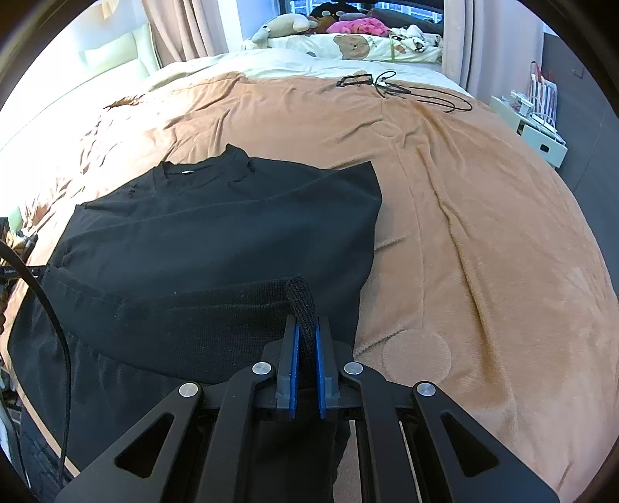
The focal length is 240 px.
(1) If you stretched a string from the spot at (135, 337) straight to the spot at (440, 234), how long would it be?
Solution: Approx. 35 cm
(2) Give the depth of the spot at (273, 214) relative to the camera.
Solution: Approx. 26 cm
(3) Report the depth value at the spot at (135, 337).
Solution: Approx. 19 cm
